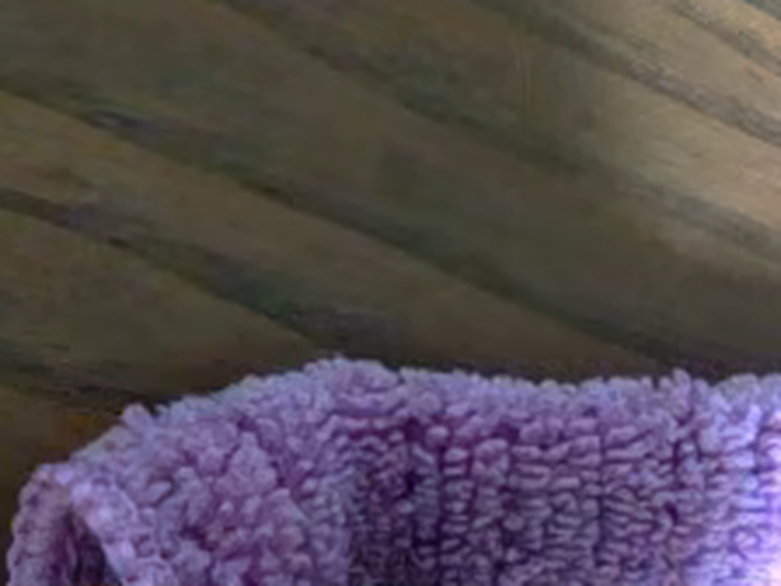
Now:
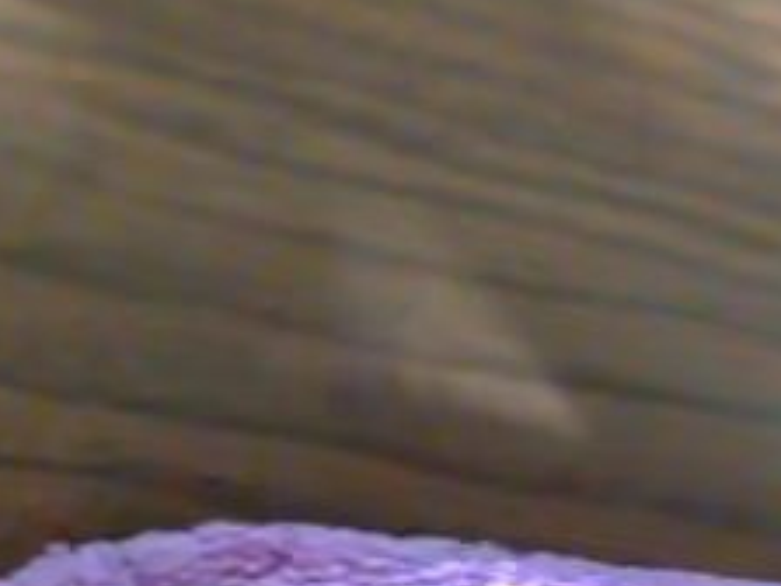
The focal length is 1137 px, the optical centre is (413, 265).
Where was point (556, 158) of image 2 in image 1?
out of view
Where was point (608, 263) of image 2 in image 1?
[724, 71]
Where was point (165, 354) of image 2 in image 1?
[172, 59]
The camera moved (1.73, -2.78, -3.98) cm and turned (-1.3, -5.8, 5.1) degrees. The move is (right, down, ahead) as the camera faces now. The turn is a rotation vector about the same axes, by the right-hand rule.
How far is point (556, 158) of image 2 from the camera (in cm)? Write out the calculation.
In image 1: out of view, so can't triangulate
Depth ≈ 15.8 cm
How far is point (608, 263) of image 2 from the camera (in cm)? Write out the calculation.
In image 1: (724, 71)
Lens distortion: small
With the camera's turn undone = (724, 71) rotated by (1.3, 5.8, -5.1) degrees = (833, 4)
Shift in y = 4 − 263 = -259 px
Pixels from centre = 4 − 265 = -261 px
Depth = (focal length × move down − pixels from centre × move ahead) ÷ shift = (1137 × (-2.78) − (-261) × (-3.98)) ÷ (-259) = (-3160.86 − 1038.78) ÷ (-259) = -4199.64 ÷ (-259) = 16.2 cm
